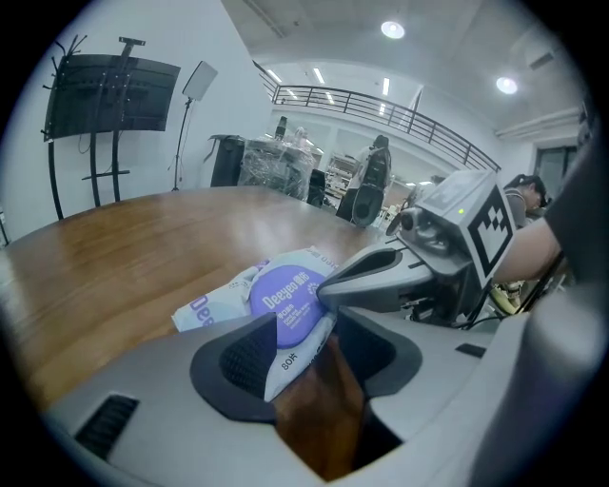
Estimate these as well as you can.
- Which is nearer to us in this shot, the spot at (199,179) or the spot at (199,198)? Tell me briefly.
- The spot at (199,198), I think.
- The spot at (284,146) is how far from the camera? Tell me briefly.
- 0.971 meters, roughly.
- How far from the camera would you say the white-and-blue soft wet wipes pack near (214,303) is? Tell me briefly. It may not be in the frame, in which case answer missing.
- I'd estimate 0.106 meters.
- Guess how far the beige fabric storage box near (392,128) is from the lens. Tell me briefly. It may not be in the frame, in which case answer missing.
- missing
